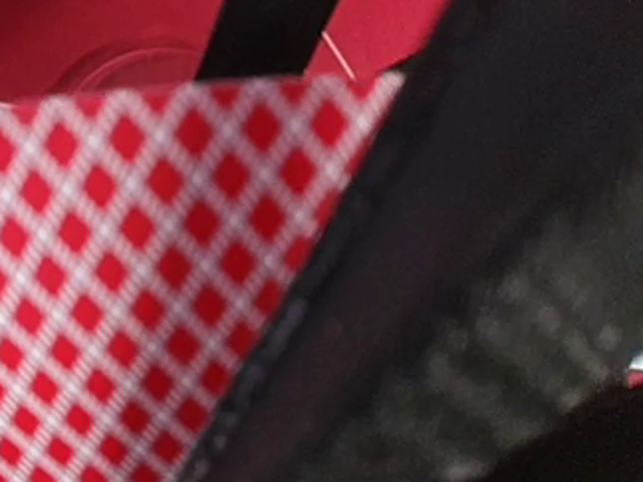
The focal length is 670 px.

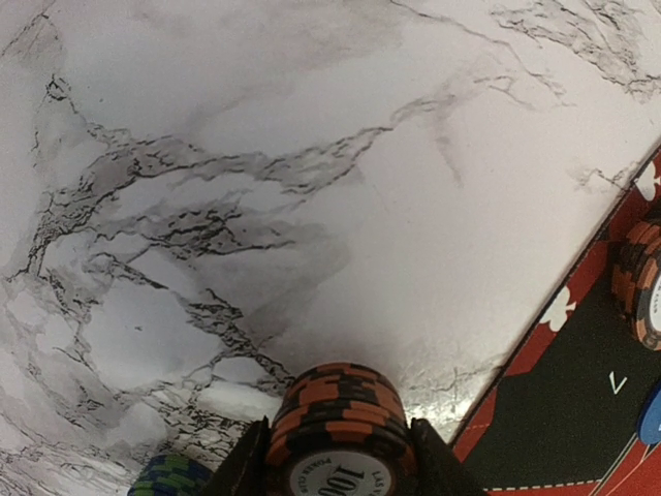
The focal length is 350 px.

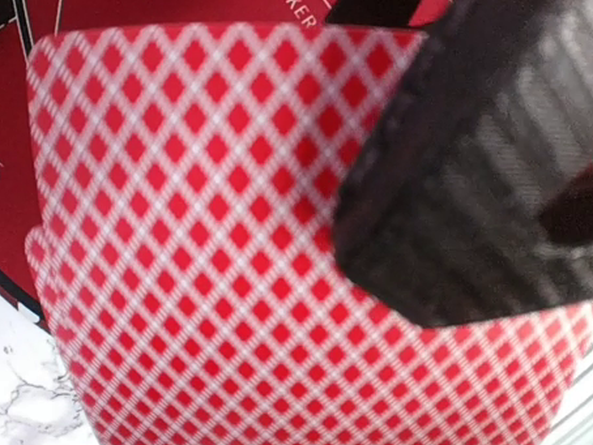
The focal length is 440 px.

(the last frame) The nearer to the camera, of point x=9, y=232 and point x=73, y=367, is point x=73, y=367.
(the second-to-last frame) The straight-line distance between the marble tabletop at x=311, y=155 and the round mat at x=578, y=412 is 13.9 cm.
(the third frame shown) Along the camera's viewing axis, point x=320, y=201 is 4.0 cm out.
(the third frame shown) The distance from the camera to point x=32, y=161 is 17.6 cm.
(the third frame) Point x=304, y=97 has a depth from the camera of 3.7 cm.
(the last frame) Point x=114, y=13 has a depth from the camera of 15.9 cm.
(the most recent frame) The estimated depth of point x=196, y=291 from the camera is 4.4 cm.
